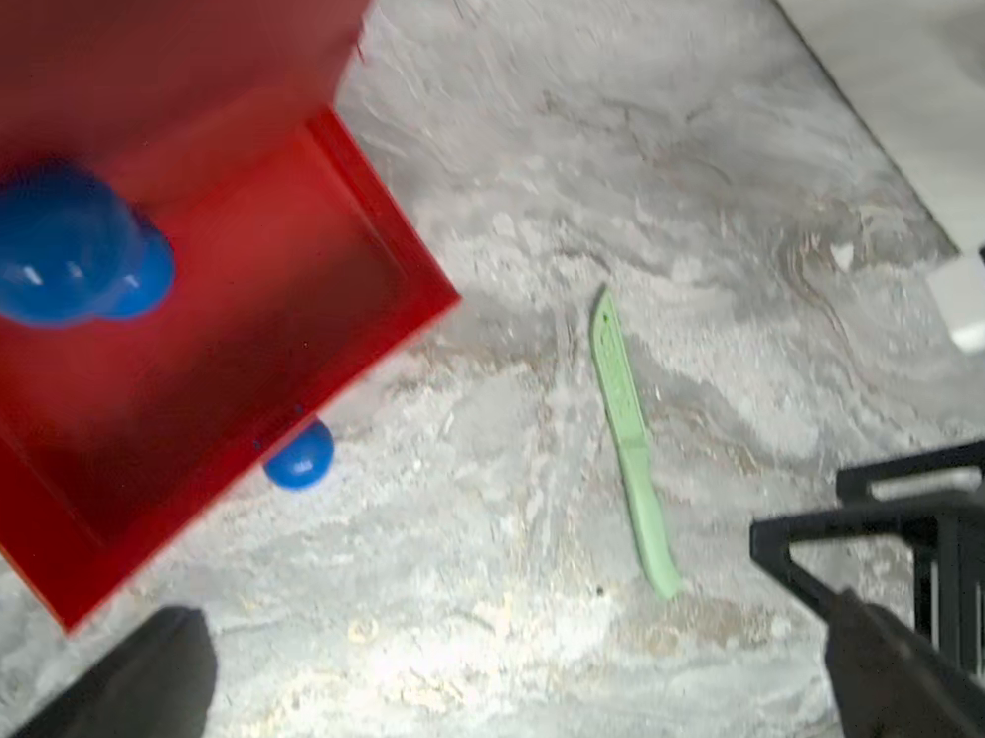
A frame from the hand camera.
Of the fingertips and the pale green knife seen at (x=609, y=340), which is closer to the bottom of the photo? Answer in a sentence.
The fingertips are nearer the bottom of the photo than the pale green knife seen at (x=609, y=340).
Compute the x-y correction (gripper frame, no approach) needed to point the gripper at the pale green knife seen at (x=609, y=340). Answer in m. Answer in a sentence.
Move the gripper 0.049 m to the right and 0.122 m down.
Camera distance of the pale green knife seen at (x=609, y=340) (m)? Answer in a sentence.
The distance from the camera to the pale green knife seen at (x=609, y=340) is 0.389 m.
